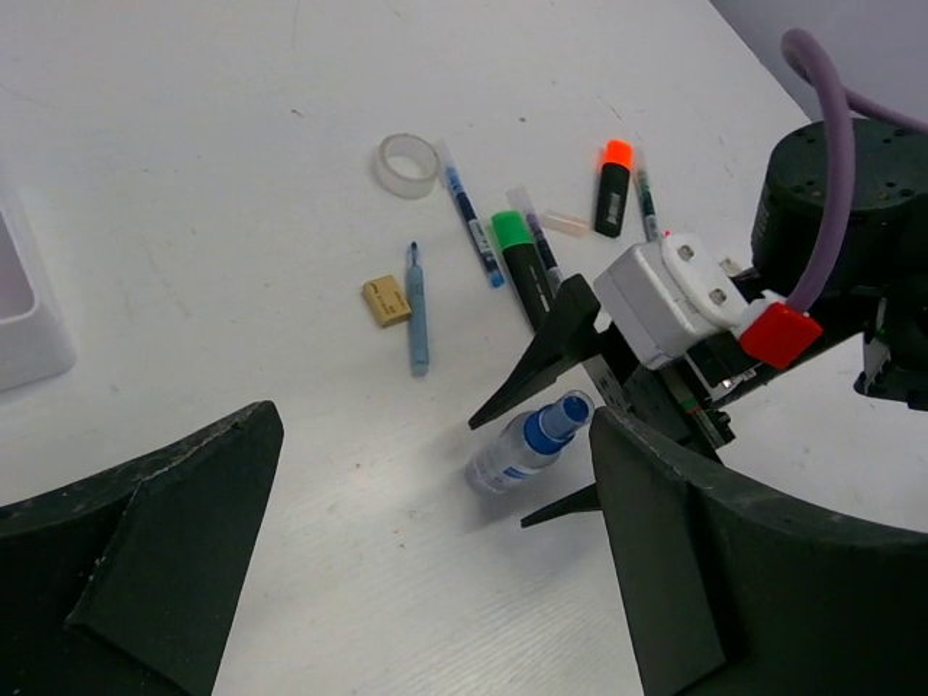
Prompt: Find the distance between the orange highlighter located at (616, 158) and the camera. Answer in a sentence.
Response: That's 52.1 centimetres.

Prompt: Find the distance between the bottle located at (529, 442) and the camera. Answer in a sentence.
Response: That's 28.9 centimetres.

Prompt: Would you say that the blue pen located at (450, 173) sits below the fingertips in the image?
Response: No.

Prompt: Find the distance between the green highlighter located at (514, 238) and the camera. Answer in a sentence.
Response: That's 44.5 centimetres.

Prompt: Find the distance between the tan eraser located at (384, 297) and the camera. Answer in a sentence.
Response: That's 39.5 centimetres.

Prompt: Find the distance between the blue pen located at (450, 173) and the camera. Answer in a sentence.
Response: That's 46.9 centimetres.

